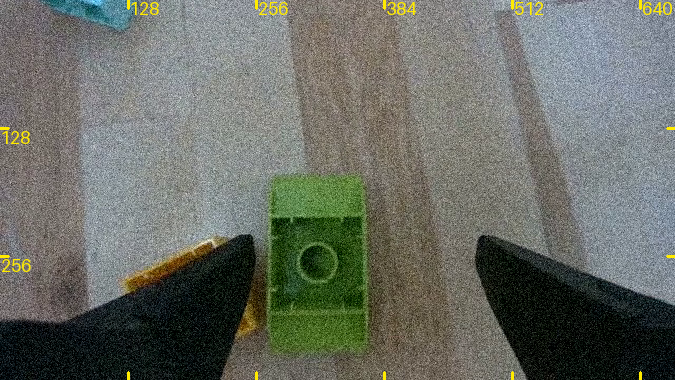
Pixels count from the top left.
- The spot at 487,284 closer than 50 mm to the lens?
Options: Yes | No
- No
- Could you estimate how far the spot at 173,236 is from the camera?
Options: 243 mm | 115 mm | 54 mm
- 115 mm
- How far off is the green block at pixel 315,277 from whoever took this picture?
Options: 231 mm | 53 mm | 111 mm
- 111 mm
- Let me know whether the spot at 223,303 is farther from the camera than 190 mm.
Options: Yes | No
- No
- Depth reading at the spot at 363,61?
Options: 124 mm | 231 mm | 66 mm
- 124 mm
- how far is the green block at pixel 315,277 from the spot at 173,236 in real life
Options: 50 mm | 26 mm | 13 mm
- 50 mm
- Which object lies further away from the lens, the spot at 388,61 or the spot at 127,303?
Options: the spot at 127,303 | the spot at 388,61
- the spot at 388,61
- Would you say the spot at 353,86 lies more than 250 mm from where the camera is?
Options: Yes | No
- No
